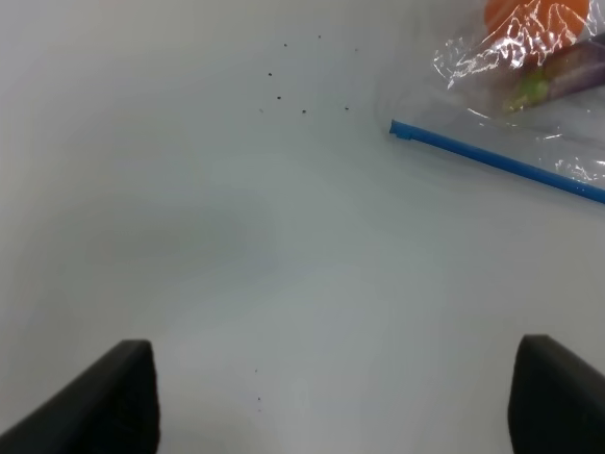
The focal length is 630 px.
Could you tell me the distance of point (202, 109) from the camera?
0.506 meters

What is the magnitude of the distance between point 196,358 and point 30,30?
0.337 metres

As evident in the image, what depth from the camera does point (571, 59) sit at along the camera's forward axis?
511 millimetres

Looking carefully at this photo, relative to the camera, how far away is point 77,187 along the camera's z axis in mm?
472

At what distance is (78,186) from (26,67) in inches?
5.13

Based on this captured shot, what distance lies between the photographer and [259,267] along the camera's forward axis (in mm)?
435

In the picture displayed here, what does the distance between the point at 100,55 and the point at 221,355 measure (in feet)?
0.942

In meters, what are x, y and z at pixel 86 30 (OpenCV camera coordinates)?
(-0.184, -0.168, 0.548)

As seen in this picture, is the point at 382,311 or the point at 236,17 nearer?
the point at 382,311

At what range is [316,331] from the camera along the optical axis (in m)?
0.404

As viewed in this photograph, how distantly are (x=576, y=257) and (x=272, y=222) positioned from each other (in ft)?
0.695

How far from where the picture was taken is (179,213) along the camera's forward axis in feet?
1.512

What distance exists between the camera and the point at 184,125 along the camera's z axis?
499 millimetres

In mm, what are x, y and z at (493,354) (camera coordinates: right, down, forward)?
(117, 78, 391)

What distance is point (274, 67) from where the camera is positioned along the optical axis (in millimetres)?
528

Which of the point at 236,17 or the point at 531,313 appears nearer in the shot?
the point at 531,313

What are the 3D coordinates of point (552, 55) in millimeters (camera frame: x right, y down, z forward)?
(203, -139, 514)

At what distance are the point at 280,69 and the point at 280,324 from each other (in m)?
0.228

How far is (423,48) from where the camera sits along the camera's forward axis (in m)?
0.538

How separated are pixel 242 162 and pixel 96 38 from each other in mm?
181
